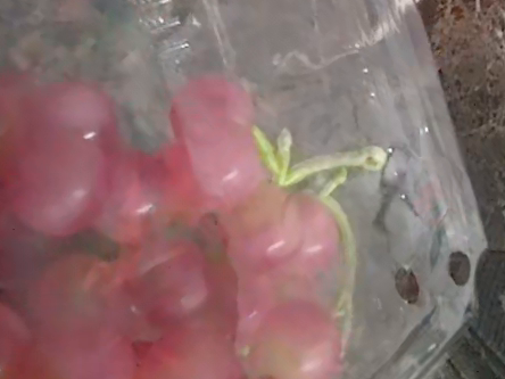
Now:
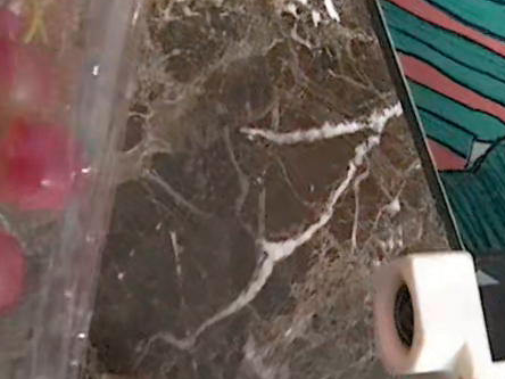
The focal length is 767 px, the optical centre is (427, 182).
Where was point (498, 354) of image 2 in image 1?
moved
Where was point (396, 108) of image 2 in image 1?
out of view
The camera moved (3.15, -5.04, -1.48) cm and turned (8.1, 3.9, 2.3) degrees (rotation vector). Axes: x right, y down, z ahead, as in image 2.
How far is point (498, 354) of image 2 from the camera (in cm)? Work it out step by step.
In image 1: it moved, so can't triangulate
Depth ≈ 20.6 cm
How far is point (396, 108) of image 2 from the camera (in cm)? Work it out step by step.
In image 1: out of view, so can't triangulate
Depth ≈ 40.5 cm
